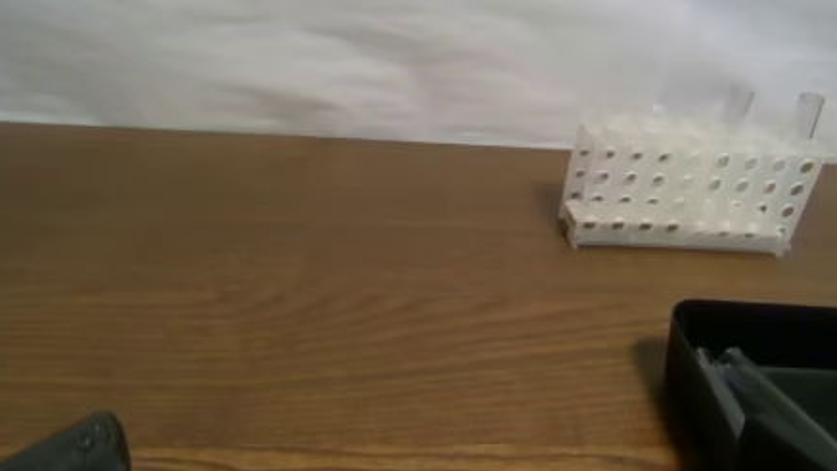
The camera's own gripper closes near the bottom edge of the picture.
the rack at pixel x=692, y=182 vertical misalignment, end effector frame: 4.2 in down
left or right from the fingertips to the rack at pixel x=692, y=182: right
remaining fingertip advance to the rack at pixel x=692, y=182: 14.7 in
